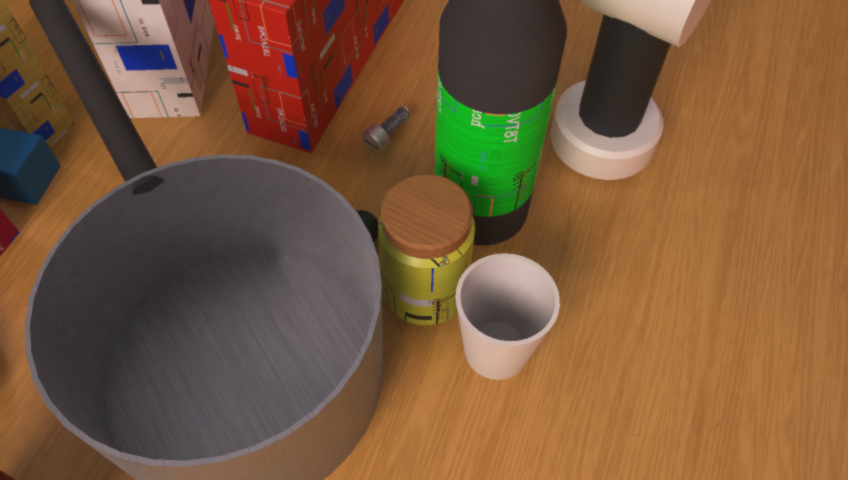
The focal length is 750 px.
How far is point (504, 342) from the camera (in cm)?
45.5
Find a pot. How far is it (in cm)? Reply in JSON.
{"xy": [205, 308], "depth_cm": 54.8}
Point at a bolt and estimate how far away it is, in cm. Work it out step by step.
Location: (382, 133)
Opposite edges: (367, 147), (406, 108)
Span in the image = sqrt((406 - 367)^2 + (147 - 108)^2) = 55 px
Actual span: about 4.8 cm
Depth = focal length * actual span / span in the image = 750 * 4.8 / 55 = 65.5 cm
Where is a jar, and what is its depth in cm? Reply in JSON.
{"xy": [424, 247], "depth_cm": 45.8}
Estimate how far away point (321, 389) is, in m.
0.516
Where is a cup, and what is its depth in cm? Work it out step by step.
Location: (504, 312)
Opposite edges: (467, 358), (533, 262)
Span in the image = sqrt((533 - 467)^2 + (358 - 262)^2) = 116 px
Actual span: about 8.0 cm
Depth = focal length * actual span / span in the image = 750 * 8.0 / 116 = 51.7 cm
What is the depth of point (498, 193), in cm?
52.7
